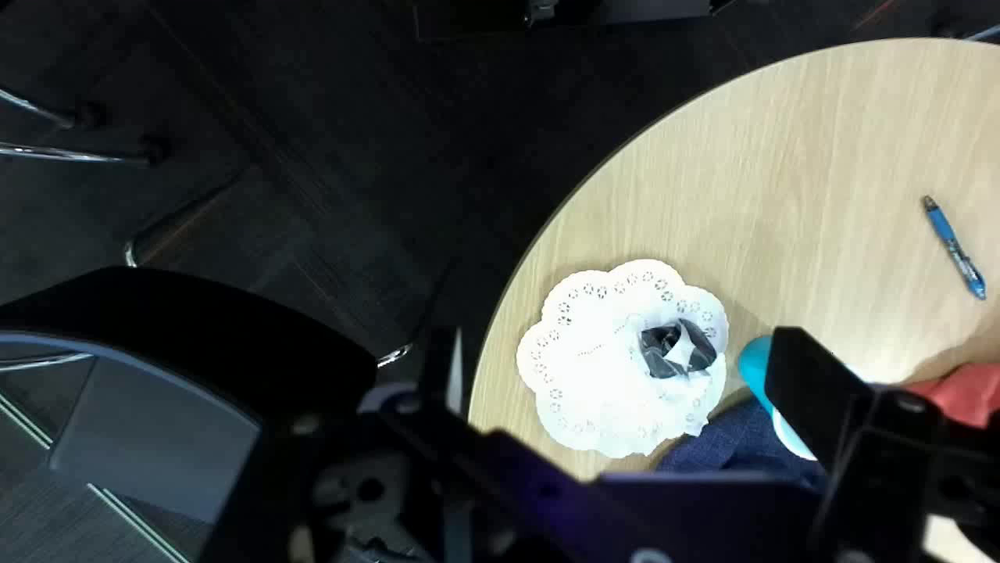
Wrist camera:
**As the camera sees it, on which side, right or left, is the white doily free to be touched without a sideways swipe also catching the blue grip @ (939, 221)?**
left

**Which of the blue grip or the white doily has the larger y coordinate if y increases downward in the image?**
the white doily

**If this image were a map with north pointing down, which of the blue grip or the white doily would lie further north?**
the white doily

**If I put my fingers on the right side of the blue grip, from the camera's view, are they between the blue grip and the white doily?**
no

